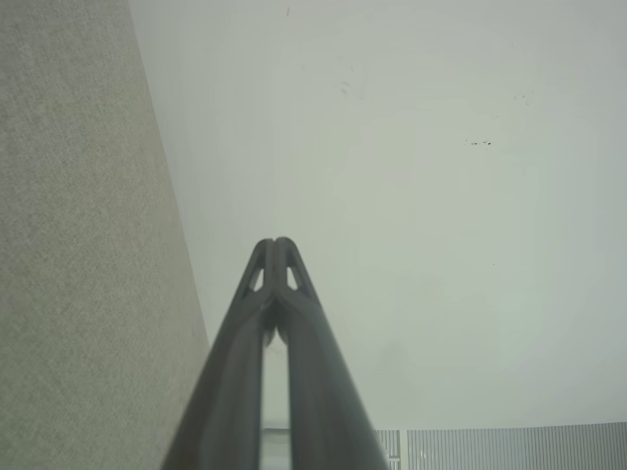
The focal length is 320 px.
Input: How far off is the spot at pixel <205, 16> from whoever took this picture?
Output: 43.3 centimeters from the camera.
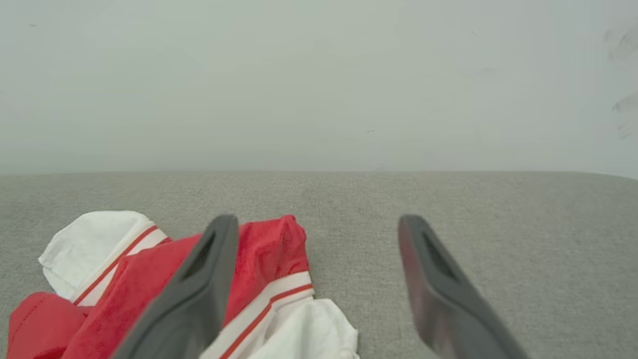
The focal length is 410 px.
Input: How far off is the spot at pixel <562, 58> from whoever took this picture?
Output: 55.1 centimeters from the camera.
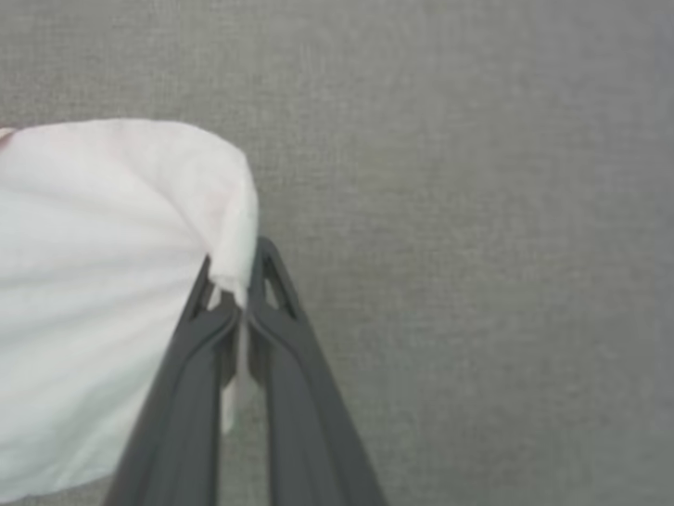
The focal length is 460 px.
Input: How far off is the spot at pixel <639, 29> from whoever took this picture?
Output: 26.2 centimeters from the camera.
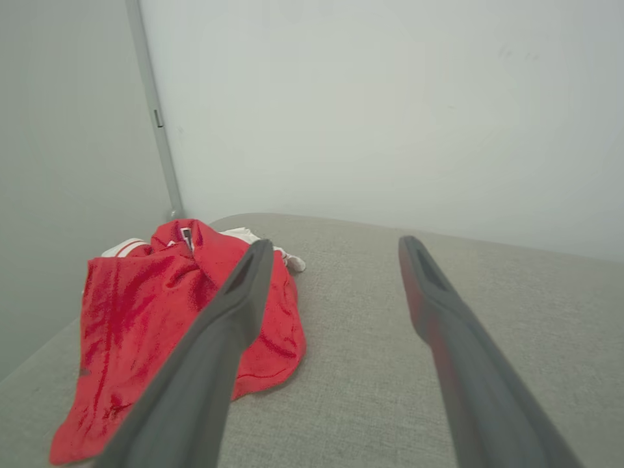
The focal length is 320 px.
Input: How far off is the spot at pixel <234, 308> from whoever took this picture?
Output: 8.0 centimeters from the camera.
